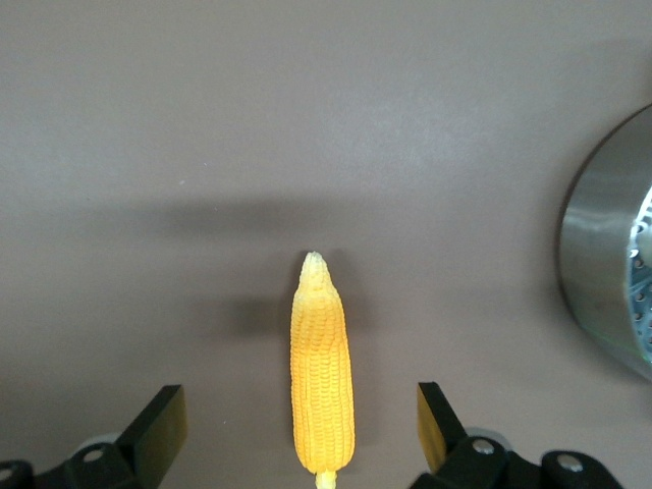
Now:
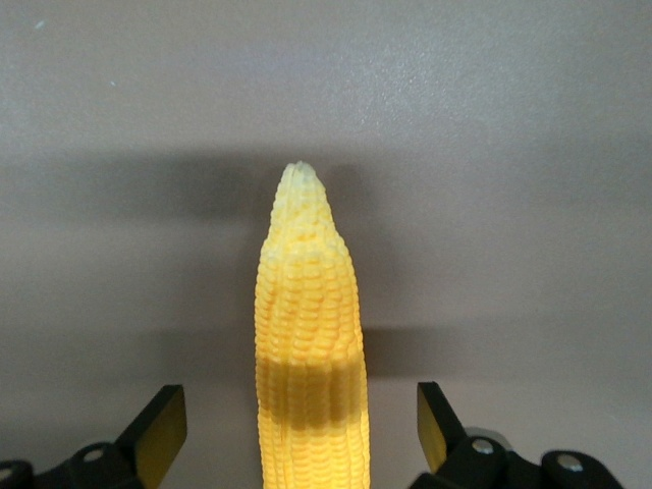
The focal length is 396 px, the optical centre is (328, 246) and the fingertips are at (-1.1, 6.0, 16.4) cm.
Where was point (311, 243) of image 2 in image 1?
[320, 292]
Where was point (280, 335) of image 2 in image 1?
[305, 338]
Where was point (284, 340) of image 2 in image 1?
[307, 341]
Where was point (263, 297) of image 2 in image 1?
[296, 319]
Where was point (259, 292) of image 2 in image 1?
[294, 317]
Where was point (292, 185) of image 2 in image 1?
[310, 264]
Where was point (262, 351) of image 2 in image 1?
[295, 348]
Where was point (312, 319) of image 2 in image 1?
[321, 329]
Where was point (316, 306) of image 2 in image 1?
[323, 323]
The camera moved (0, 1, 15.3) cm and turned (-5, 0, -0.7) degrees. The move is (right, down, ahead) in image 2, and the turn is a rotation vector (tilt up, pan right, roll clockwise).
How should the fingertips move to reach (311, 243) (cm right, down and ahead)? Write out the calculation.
Same point in image 1: (320, 292)
Lens distortion: small, but there's too little parallax to triangulate reliably
Depth by eye: about 14.7 cm
Right of the camera = (x - centre x) * depth / focal length = (311 - 328) * 14.7 / 396 = -0.6 cm
Down from the camera = (y - centre y) * depth / focal length = (243 - 246) * 14.7 / 396 = -0.1 cm
Offset = (right, down, depth) - fingertips = (-0.6, -0.1, 14.7) - (-1.1, 6.0, 16.4) = (0.5, -6.1, -1.7) cm
Is that point where the fingertips would close? no
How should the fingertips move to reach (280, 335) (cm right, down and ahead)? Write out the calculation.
Same point in image 1: (305, 338)
Lens distortion: small
Without the rotation = (305, 338) rotated by (5, 0, 0.7) degrees = (304, 302)
Parallax in y = 302 - 335 = -33 px
Pixels from centre = 302 - 246 = 56 px
Depth = (focal length * move down - pixels from centre * move ahead) / parallax = (396 * 1 - 56 * 15.3) / (-33) = (396 - 856.8) / (-33) = -460.8 / (-33) = 14.0 cm
Right of the camera = (x - centre x) * depth / focal length = (280 - 328) * 14.0 / 396 = -1.7 cm
Down from the camera = (y - centre y) * depth / focal length = (335 - 246) * 14.0 / 396 = 3.1 cm
Offset = (right, down, depth) - fingertips = (-1.7, 3.1, 14.0) - (-1.1, 6.0, 16.4) = (-0.6, -2.9, -2.4) cm
Is that point where the fingertips would close? no
